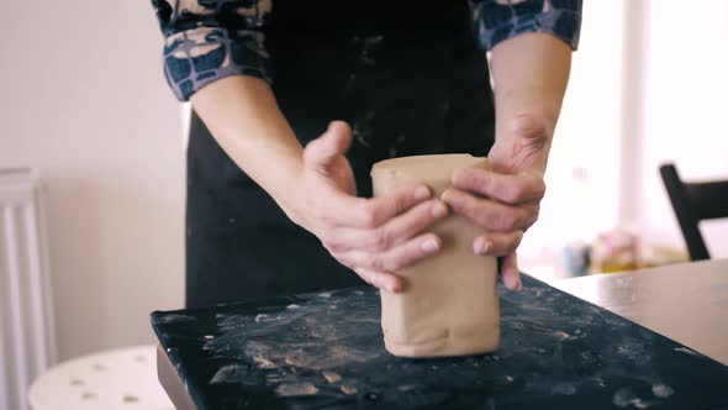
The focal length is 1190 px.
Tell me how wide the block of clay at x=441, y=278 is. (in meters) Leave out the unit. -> 0.122
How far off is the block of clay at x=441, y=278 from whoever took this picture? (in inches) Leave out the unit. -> 49.5
